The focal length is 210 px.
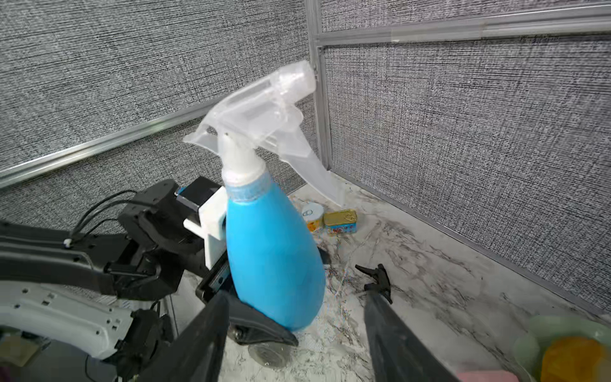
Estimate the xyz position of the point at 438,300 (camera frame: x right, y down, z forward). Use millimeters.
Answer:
(323, 246, 489)

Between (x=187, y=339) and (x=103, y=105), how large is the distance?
655 millimetres

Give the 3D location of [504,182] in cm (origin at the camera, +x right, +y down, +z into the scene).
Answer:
(46.8, -0.6, 48.2)

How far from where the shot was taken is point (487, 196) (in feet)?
1.71

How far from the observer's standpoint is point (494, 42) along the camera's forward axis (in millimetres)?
405

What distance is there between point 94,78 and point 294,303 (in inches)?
25.05

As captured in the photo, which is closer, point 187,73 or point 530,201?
point 530,201

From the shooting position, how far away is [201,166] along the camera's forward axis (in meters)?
0.69

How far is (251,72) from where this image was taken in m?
0.68

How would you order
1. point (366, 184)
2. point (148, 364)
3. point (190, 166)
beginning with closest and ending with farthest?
point (148, 364), point (190, 166), point (366, 184)

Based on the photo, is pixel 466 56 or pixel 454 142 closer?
pixel 466 56

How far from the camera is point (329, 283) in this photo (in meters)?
0.56

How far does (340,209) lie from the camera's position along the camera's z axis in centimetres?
76.8

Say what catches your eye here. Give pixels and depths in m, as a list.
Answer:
- black nozzle (377,279): 0.540 m
- white collar (243,165): 0.139 m

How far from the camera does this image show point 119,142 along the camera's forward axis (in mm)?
527

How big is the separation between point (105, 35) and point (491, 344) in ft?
3.28

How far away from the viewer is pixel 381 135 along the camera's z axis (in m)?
0.70

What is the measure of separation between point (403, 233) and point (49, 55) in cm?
93.8
